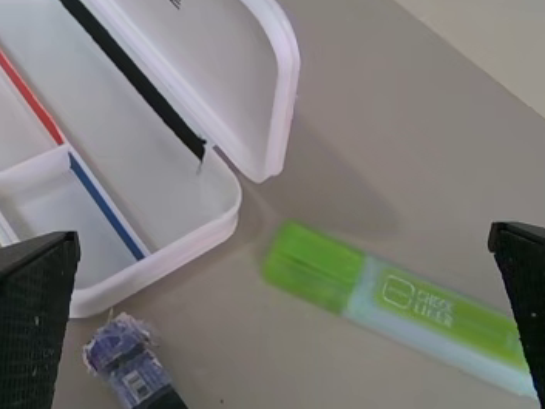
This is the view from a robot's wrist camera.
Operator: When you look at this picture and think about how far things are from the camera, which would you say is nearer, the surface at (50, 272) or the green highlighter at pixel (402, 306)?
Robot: the surface at (50, 272)
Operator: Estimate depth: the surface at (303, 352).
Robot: roughly 20.9 centimetres
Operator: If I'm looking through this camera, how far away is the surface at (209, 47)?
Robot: roughly 19.8 centimetres
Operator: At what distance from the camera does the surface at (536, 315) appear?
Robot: roughly 9.2 centimetres
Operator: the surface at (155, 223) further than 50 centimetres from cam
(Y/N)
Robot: N
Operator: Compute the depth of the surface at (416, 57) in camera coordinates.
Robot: roughly 31.1 centimetres
